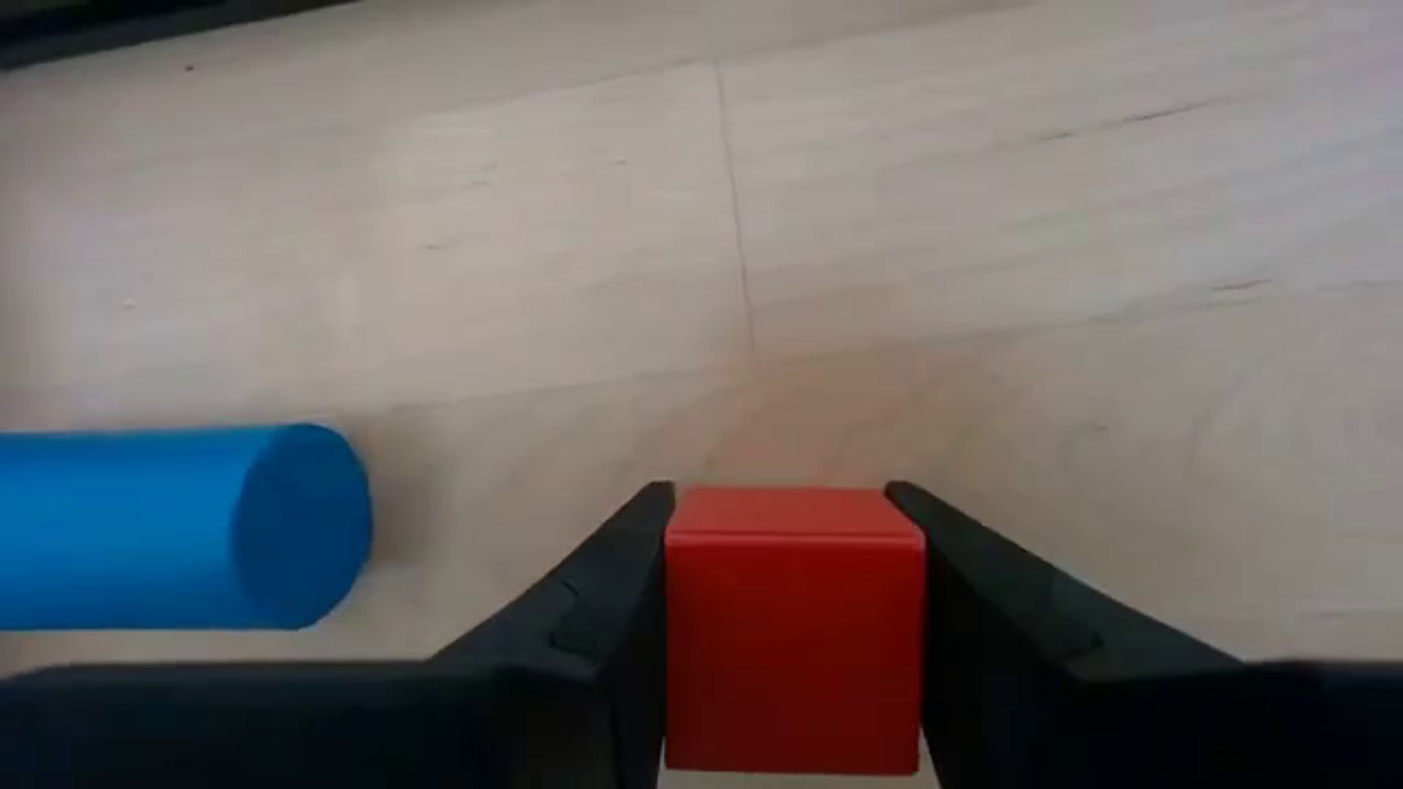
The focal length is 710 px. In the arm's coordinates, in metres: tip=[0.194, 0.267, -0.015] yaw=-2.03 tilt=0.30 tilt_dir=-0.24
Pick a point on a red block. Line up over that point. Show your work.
Red block: at (792, 625)
Where the gripper would land: (773, 526)
Offset right in the image ≈ 0.001 m
Offset up in the image ≈ -0.003 m
Image right, in the arm's axes = (cos(yaw), sin(yaw)) = (cos(-2.03), sin(-2.03)) = (-0.443, -0.896)
Image up, in the arm's axes = (-sin(yaw), cos(yaw)) = (0.896, -0.443)
Move = offset right × image right + offset up × image up = 0.001 × (-0.443, -0.896) + (-0.003) × (0.896, -0.443) = (-0.003, 0.000) m
Goal = tip + move = (0.194, 0.267) + (-0.003, 0.000) = (0.191, 0.267) m
Distance to move = √((-0.003)² + 0.000²) = 0.003 m
Lined up already (within 0.02 m)? 0.003 < 0.02, so yes
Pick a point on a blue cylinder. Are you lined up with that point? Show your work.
Blue cylinder: at (178, 527)
Where the gripper would land: (773, 526)
Offset right in the image ≈ -0.069 m
Offset up in the image ≈ 0.006 m
Image right, in the arm's axes = (cos(yaw), sin(yaw)) = (cos(-2.03), sin(-2.03)) = (-0.443, -0.896)
Image up, in the arm's axes = (-sin(yaw), cos(yaw)) = (0.896, -0.443)
Move = offset right × image right + offset up × image up = -0.069 × (-0.443, -0.896) + 0.006 × (0.896, -0.443) = (0.036, 0.059) m
Goal = tip + move = (0.194, 0.267) + (0.036, 0.059) = (0.230, 0.326) m
Distance to move = √(0.036² + 0.059²) = 0.069 m
Lined up (within 0.02 m)? 0.069 ≥ 0.02, so no
